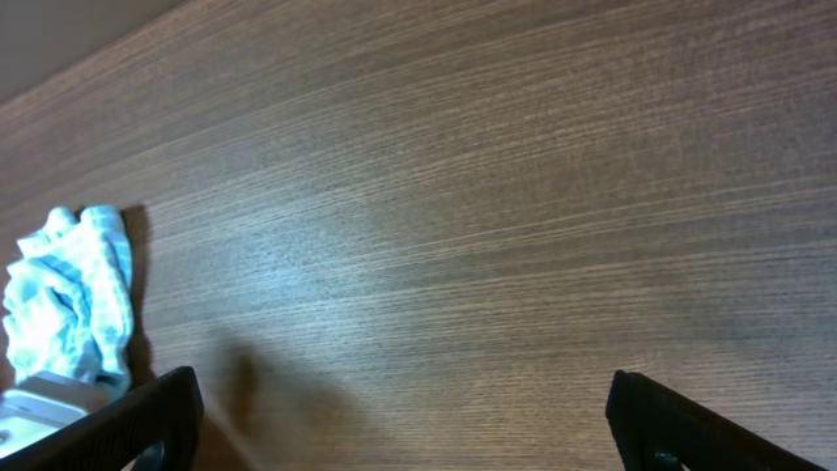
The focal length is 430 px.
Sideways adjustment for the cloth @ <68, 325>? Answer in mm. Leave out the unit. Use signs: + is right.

-260

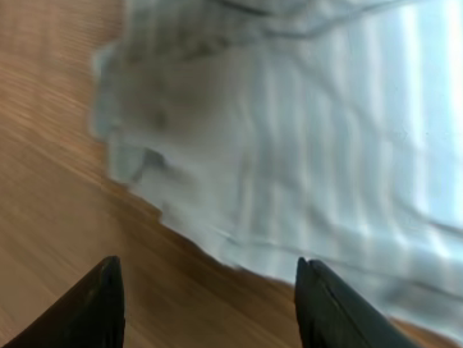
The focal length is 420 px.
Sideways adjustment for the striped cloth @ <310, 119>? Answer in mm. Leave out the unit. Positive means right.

27

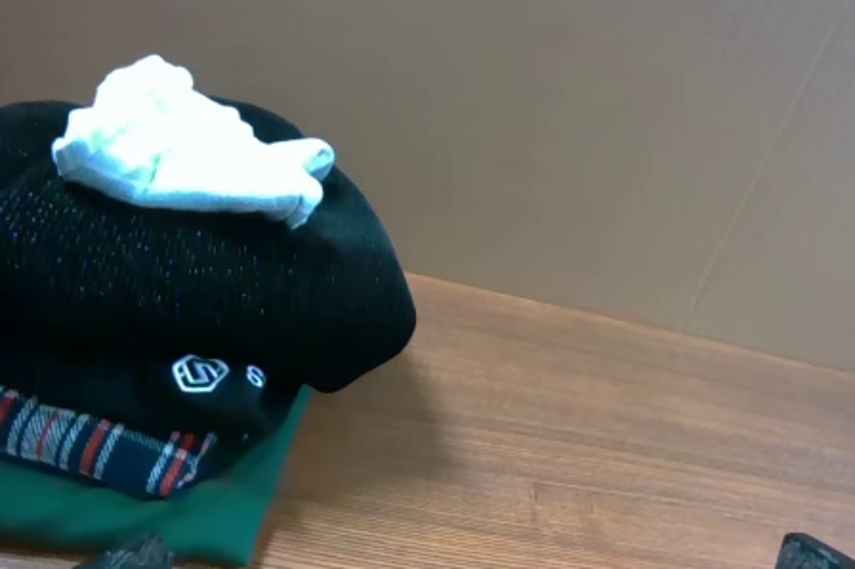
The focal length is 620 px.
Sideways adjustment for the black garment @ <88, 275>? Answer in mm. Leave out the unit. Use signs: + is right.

-153

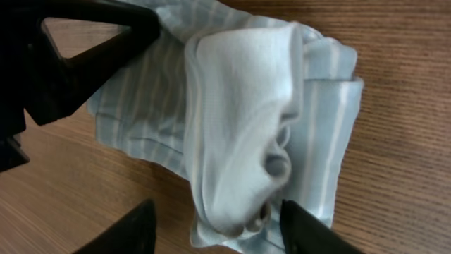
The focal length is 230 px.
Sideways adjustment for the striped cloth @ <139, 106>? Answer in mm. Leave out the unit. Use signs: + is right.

-57

